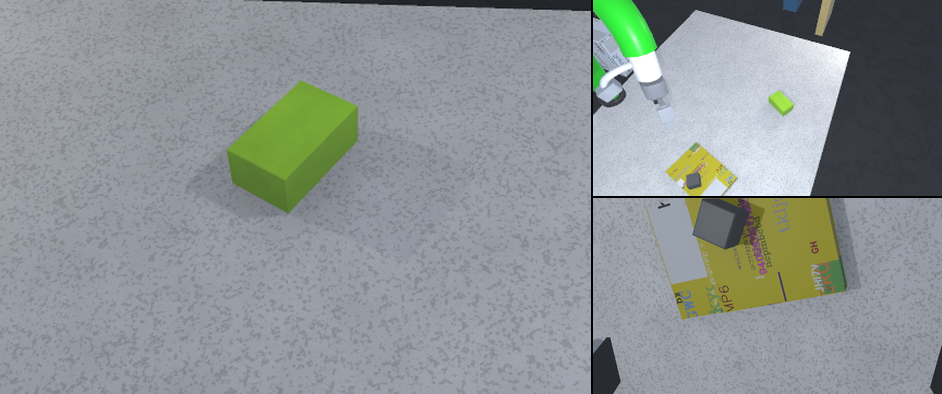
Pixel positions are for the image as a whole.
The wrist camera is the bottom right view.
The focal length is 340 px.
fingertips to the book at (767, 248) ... 22 centimeters
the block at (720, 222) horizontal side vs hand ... left
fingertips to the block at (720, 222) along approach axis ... 20 centimeters
